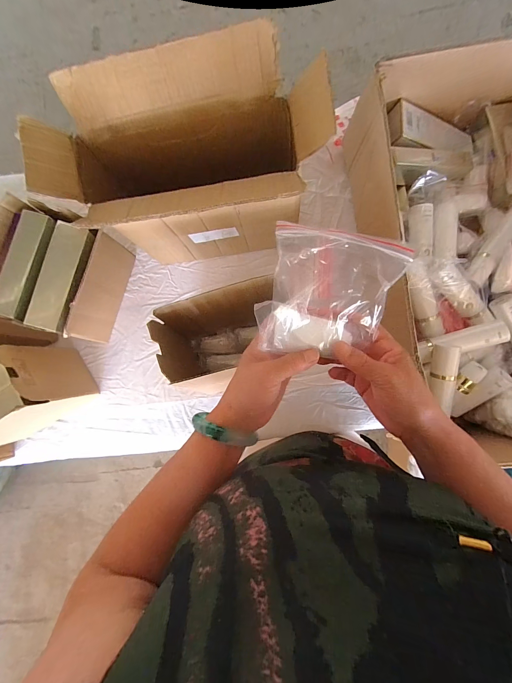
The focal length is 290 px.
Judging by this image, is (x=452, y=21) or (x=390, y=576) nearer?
(x=390, y=576)

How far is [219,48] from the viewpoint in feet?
1.327

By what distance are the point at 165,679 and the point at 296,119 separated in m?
0.558

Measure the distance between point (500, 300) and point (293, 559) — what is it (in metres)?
0.590

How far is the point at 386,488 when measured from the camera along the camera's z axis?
227 millimetres

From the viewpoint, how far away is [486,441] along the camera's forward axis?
589 millimetres

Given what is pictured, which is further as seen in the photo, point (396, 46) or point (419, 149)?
point (396, 46)

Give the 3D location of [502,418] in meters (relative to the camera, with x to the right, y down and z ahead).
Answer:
(0.418, 0.130, 0.491)

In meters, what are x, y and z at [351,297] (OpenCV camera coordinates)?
(0.093, -0.043, 0.283)

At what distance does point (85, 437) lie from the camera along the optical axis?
28.82 inches

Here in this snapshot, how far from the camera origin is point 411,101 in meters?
0.572

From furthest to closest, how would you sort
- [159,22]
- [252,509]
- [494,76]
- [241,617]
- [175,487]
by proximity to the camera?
[159,22] → [494,76] → [175,487] → [252,509] → [241,617]

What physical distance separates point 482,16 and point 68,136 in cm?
220.5

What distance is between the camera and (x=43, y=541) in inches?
54.48

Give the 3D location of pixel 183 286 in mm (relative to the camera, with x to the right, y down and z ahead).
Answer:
(-179, -137, 718)

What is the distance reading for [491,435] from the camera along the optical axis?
0.572 meters

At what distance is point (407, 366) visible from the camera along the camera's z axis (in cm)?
27.9

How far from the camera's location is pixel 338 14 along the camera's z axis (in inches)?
60.51

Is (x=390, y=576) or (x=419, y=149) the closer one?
(x=390, y=576)

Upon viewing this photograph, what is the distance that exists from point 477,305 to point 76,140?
29.25 inches

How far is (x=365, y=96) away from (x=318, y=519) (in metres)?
0.671

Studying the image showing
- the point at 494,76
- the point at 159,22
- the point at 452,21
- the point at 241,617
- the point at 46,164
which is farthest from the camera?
the point at 159,22

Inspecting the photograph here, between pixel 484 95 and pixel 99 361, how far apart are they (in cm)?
100.3
